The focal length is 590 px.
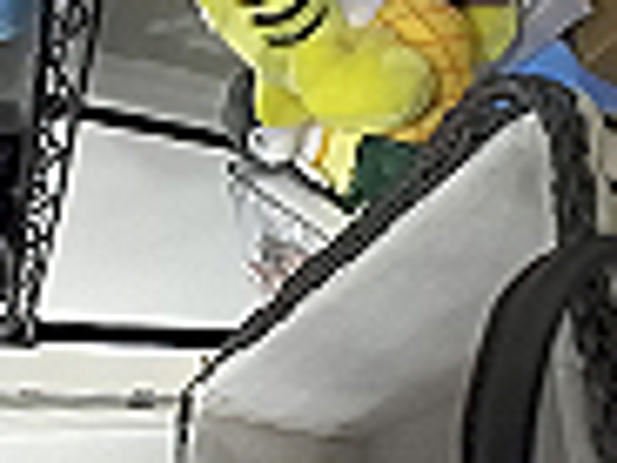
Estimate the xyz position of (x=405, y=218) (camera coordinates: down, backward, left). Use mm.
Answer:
(-5, -237, -40)

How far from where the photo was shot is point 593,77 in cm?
44.6

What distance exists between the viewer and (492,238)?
0.786ft

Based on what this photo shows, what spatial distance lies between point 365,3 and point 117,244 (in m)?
0.90

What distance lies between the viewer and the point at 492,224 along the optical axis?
232 millimetres

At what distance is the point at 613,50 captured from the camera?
41.0 cm

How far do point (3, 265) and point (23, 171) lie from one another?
9.7 cm

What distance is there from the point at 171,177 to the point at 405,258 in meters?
0.84

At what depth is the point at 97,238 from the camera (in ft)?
3.92

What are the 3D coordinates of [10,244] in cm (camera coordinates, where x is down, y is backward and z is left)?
(1.1, -52.1, 24.4)

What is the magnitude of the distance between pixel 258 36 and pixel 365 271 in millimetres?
266

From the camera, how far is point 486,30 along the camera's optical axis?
432 millimetres

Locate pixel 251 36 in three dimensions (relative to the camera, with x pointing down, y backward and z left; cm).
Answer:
(-15.2, -47.0, 4.3)

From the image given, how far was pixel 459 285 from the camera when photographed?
273mm

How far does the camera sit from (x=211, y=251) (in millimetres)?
1289

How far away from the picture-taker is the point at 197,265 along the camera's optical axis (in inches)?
52.33

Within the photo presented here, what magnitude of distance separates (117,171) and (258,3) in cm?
63.6

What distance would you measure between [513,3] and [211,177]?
0.71 m
